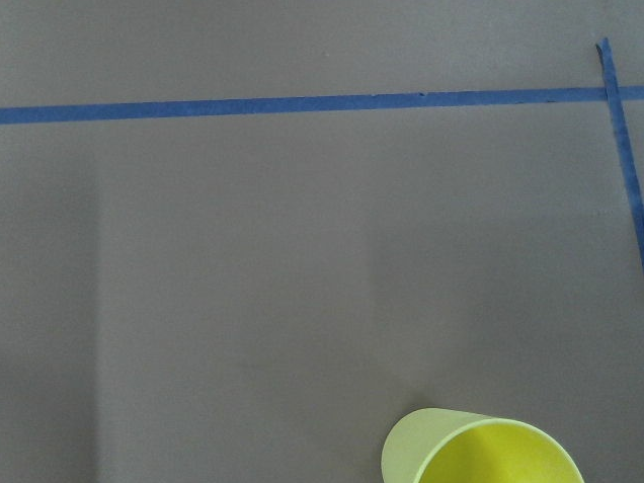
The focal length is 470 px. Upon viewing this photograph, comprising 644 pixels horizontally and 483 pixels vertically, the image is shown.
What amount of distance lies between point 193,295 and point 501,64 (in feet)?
0.797

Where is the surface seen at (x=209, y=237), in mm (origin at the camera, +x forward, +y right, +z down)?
(268, -64, -2)

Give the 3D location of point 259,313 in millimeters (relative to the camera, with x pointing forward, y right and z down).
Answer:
(265, -35, 40)

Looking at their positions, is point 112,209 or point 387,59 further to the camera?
point 387,59

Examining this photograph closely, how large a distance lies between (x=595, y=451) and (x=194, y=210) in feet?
0.894

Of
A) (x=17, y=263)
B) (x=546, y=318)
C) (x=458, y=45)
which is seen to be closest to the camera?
(x=17, y=263)

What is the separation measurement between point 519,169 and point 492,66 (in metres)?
0.071

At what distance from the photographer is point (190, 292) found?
0.262m

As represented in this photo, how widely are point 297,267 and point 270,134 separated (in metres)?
0.082

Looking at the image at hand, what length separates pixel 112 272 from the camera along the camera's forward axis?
25.9cm

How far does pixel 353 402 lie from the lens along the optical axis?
0.861 feet

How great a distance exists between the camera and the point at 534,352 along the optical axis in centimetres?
27.9

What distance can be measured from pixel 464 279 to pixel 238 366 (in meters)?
0.141

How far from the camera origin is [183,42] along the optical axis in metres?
0.286

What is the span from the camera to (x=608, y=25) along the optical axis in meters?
0.323

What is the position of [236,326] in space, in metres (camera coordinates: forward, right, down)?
(0.262, -0.048, 0.047)

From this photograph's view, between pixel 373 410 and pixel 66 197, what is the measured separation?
8.21 inches

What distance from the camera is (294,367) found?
262 millimetres

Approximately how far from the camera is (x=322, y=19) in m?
0.299

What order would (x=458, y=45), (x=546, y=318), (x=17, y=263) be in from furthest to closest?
(x=458, y=45) > (x=546, y=318) > (x=17, y=263)

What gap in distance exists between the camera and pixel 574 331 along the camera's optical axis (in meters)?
0.284

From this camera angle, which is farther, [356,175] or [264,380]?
[356,175]

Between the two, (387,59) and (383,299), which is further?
(387,59)
